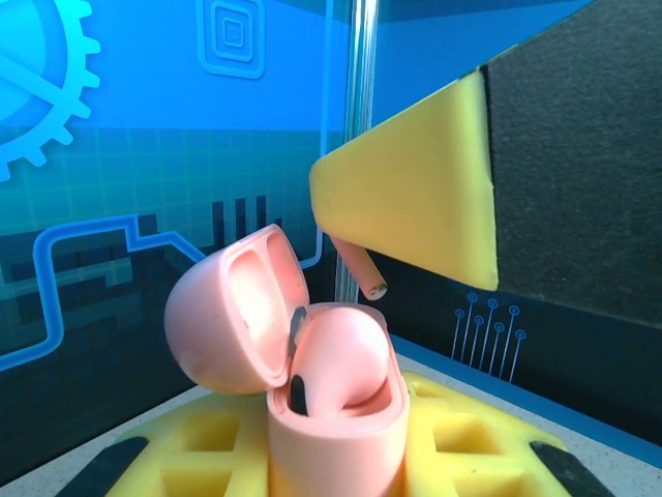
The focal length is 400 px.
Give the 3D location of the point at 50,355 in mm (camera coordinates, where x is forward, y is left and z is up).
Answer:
(478, 337, -129)

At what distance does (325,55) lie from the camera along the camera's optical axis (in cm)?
71.1

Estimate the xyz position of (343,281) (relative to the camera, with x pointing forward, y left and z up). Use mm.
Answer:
(882, -28, -72)

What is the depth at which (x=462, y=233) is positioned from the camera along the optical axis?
66 millimetres

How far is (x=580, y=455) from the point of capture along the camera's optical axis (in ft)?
1.795

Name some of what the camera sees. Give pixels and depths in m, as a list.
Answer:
- pink charging case (332, 461): 0.056 m

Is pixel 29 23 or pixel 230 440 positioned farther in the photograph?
pixel 29 23

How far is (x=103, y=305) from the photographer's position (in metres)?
0.514

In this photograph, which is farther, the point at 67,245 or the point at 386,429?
the point at 67,245

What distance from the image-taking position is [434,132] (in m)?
0.064

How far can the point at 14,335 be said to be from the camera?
0.445m

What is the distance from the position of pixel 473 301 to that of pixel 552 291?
0.705m

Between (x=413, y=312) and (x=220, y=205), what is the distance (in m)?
0.439

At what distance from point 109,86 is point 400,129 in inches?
20.00

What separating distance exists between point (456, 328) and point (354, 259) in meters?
0.720

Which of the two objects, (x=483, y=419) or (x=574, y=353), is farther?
(x=574, y=353)

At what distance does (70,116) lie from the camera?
17.38 inches

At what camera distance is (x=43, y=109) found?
16.60 inches
